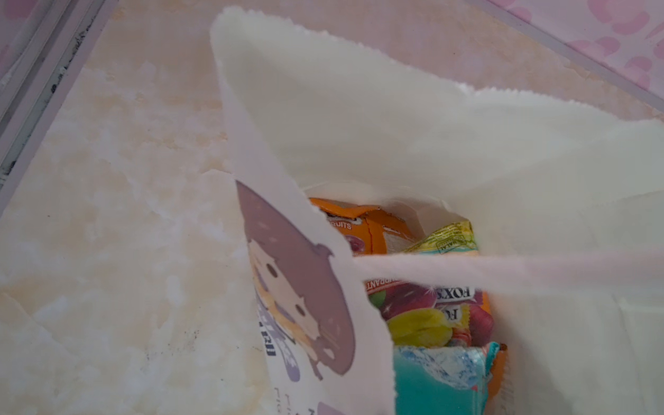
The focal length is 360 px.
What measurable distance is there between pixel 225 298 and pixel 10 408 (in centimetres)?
16.6

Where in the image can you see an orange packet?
[368,223]

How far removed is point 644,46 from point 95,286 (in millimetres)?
641

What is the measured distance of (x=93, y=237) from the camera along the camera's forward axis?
33.1 cm

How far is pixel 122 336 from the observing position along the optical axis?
0.316 meters

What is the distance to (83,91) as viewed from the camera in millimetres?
357

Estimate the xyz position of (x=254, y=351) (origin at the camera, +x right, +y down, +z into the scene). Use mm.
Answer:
(-67, 121, 321)

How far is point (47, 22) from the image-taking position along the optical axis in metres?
0.398

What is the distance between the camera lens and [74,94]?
356 millimetres

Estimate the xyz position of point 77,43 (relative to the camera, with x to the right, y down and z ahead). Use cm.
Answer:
(-22.6, -13.7, 37.4)

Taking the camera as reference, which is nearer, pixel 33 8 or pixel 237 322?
pixel 237 322

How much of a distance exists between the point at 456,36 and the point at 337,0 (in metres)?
0.139

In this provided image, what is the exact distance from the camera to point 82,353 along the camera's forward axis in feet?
1.020

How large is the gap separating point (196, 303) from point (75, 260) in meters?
0.099

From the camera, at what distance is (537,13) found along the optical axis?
0.433 meters

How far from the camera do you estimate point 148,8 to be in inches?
14.98

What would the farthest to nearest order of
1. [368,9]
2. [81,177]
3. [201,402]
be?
[368,9]
[81,177]
[201,402]
